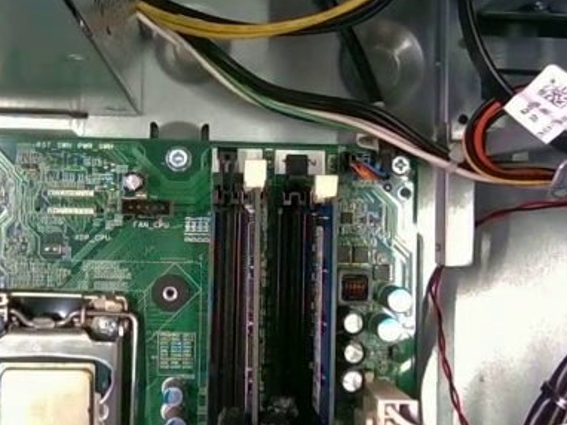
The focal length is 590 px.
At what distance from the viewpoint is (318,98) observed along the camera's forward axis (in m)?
0.193

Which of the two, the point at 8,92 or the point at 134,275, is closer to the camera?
the point at 8,92

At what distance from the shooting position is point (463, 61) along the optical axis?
209 mm

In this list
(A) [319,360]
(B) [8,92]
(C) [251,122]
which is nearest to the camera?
(B) [8,92]

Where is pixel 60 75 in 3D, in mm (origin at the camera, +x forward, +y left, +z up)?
(135, 53, 33)

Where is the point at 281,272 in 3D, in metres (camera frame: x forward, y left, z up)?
(0.180, 0.001, -0.018)

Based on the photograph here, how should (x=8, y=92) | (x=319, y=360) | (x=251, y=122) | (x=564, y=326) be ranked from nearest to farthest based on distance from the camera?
1. (x=8, y=92)
2. (x=319, y=360)
3. (x=251, y=122)
4. (x=564, y=326)

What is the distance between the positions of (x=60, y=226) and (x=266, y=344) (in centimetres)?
7.5

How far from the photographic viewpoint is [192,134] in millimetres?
198

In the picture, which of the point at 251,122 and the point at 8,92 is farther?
the point at 251,122

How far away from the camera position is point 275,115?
201 mm

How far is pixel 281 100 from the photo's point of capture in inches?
7.39

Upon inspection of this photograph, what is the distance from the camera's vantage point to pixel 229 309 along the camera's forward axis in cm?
17.4

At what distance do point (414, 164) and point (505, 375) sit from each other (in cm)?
8.4

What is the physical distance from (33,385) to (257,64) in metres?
0.128

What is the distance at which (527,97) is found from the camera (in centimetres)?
13.2

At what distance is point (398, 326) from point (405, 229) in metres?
0.031

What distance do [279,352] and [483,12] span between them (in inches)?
5.19

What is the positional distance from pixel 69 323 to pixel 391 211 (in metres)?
0.110

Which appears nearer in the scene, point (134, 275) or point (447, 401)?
point (134, 275)

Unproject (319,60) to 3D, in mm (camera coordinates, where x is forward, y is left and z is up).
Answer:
(206, -12, 53)

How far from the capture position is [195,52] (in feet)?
0.587

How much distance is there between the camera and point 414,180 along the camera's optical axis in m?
0.200
